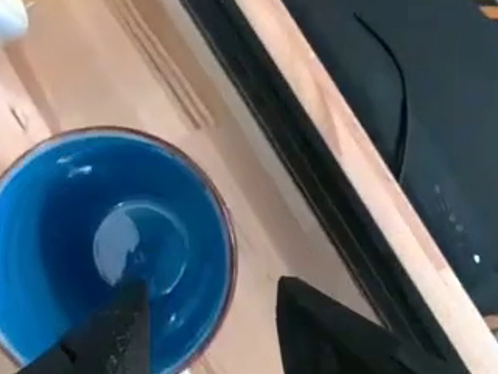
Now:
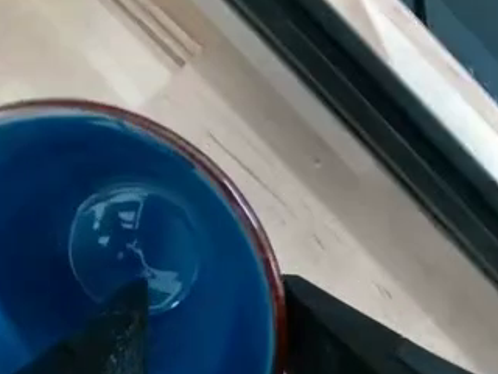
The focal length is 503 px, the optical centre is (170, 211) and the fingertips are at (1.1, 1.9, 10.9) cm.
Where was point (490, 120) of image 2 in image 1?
[401, 210]
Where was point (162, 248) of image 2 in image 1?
[159, 258]
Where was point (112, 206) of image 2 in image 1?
[130, 218]
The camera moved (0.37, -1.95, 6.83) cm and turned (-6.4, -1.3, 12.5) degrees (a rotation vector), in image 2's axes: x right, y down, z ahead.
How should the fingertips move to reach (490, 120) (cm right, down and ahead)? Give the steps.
Same point in image 1: (401, 210)
Lens distortion: small
Without the rotation = (401, 210) rotated by (6.4, 1.3, -12.5) degrees = (406, 101)
Disparity in x = 406 − 490 = -84 px
Pixels from centre = 406 − 170 = 236 px
Depth = (focal length × move right − pixels from centre × move ahead) / disparity = (503 × 0.37 − 236 × 6.83) / (-84) = (186.11 − 1611.88) / (-84) = -1425.77 / (-84) = 17.0 cm
Right of the camera ≈ 11.0 cm
Down from the camera ≈ -3.1 cm
From the fingertips = (right, down, depth) − fingertips = (11.0, -3.1, 17.0) − (1.1, 1.9, 10.9) = (9.9, -5.0, 6.1) cm
Is that point where the fingertips would close? no
